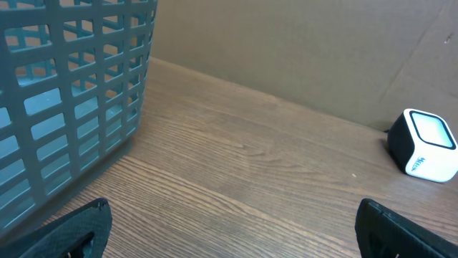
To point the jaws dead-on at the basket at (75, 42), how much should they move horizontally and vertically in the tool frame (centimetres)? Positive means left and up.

[+11.5, +5.5]

